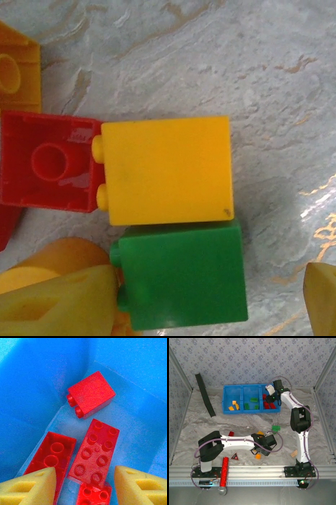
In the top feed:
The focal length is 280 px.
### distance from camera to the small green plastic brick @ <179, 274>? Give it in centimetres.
8.8 cm.

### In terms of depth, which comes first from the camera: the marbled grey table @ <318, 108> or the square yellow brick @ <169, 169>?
The square yellow brick.

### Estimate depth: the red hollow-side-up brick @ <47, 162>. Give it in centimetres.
9.7 cm.

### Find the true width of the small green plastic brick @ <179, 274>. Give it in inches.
1.5 in.

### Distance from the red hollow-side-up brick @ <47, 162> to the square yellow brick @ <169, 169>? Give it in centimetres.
4.6 cm.

